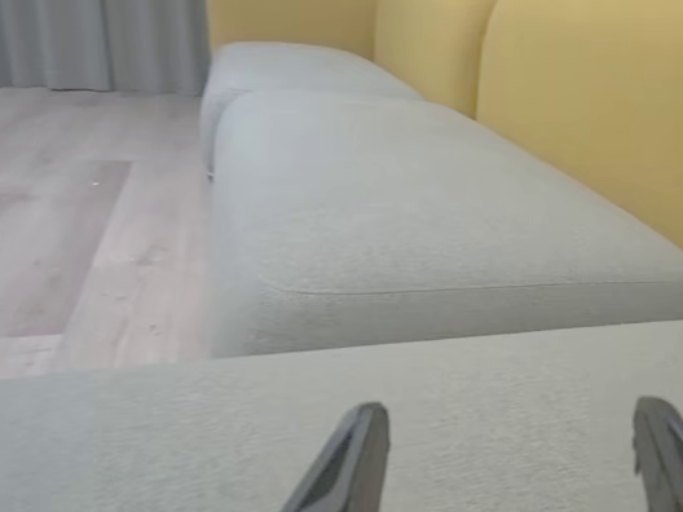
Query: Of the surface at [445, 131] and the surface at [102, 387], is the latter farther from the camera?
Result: No
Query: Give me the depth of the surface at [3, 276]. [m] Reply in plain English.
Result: Its depth is about 1.47 m.
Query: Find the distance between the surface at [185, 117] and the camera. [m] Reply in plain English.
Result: The camera is 3.19 m from the surface at [185, 117].
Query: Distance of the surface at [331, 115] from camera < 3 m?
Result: Yes
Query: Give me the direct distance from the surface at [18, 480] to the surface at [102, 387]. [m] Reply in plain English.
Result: Somewhere around 0.09 m.
